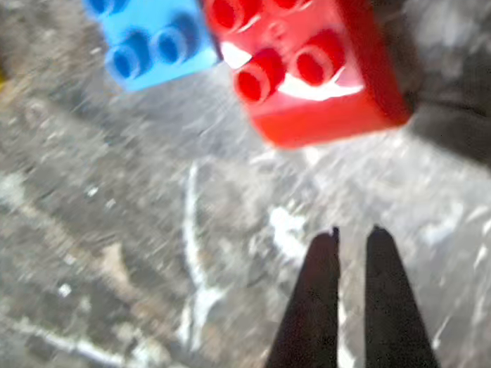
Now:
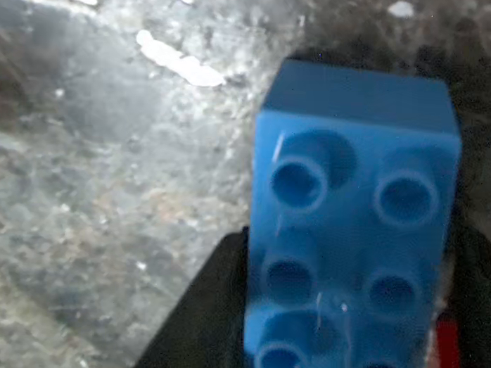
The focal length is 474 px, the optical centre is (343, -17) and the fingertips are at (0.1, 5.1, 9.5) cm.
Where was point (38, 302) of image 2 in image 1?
[67, 110]
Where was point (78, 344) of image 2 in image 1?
[95, 131]
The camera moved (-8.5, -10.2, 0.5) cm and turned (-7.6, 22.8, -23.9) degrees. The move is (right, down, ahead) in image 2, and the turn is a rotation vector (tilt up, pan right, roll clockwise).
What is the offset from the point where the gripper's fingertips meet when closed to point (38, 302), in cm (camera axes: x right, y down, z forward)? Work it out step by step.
Match in image 1: (67, 110)
Lens distortion: small
Without the rotation = (67, 110) rotated by (7.6, -22.8, 23.9) degrees = (-307, -138)
Disparity in y = -138 - 302 = -440 px
Pixels from centre = -138 - (-17) = -121 px
Depth = (focal length · move down - pixels from centre · move ahead) / disparity = (474 · (-10.2) - (-121) · 0.5) / (-440) = (-4834.8 - (-60.5)) / (-440) = -4774.3 / (-440) = 10.9 cm
Right of the camera ≈ -7.1 cm
Down from the camera ≈ 6.9 cm
Offset = (right, down, depth) - fingertips = (-7.1, 6.9, 10.9) - (0.1, 5.1, 9.5) = (-7.2, 1.8, 1.4) cm
Between the fingers? no
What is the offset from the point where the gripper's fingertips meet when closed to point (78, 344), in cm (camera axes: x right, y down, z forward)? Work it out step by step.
Match in image 1: (95, 131)
Lens distortion: small
Without the rotation = (95, 131) rotated by (7.6, -22.8, 23.9) degrees = (-263, -93)
Disparity in y = -93 - 344 = -437 px
Pixels from centre = -93 - (-17) = -76 px
Depth = (focal length · move down - pixels from centre · move ahead) / disparity = (474 · (-10.2) - (-76) · 0.5) / (-437) = (-4834.8 - (-38)) / (-437) = -4796.8 / (-437) = 11.0 cm
Right of the camera ≈ -6.2 cm
Down from the camera ≈ 7.8 cm
Offset = (right, down, depth) - fingertips = (-6.2, 7.8, 11.0) - (0.1, 5.1, 9.5) = (-6.3, 2.7, 1.5) cm
Between the fingers? no
